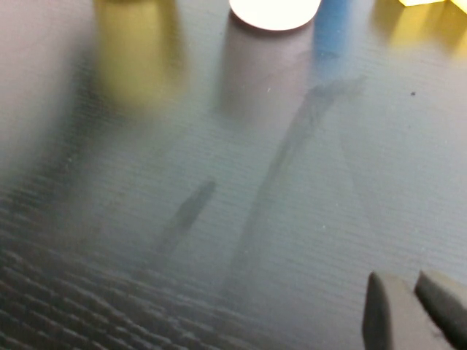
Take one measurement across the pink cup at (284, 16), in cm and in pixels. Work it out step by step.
Actual size ≈ 5.1 cm
Edge pixels: (236, 16), (314, 16)
Size in pixels = 314 - 236 = 78 px
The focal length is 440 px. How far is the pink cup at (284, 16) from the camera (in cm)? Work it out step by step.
Distance from the camera = focal length * actual size / size in pixels = 440 * 5.1 / 78 = 28.8 cm
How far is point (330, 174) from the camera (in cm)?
22.0
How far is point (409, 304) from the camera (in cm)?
9.4
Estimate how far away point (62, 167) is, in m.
0.212
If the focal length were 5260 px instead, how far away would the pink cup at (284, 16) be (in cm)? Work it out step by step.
Distance from the camera = focal length * actual size / size in pixels = 5260 * 5.1 / 78 = 343.9 cm
